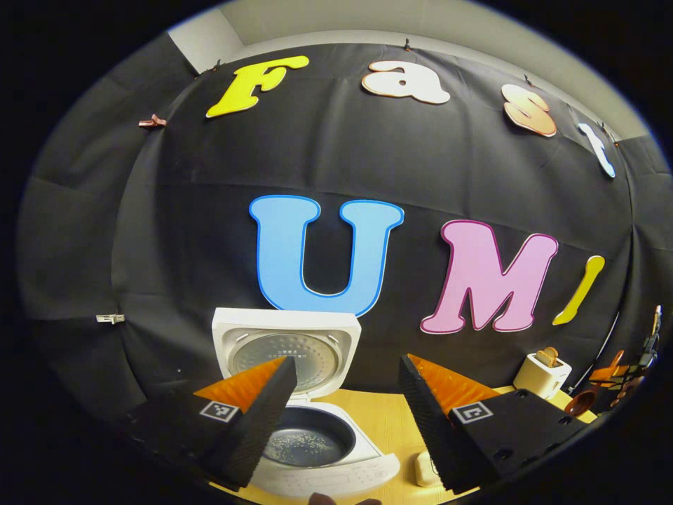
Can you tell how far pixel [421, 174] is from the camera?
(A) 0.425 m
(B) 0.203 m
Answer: (A)
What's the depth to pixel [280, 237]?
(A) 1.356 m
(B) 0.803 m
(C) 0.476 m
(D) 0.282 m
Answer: (C)
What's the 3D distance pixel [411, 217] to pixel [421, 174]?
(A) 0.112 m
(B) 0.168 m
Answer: (A)
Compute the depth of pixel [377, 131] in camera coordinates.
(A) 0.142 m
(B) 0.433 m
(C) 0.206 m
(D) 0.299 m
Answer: (B)
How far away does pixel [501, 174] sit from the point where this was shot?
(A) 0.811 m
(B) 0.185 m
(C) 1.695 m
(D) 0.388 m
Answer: (D)
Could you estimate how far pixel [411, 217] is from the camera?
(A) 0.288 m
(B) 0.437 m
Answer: (B)
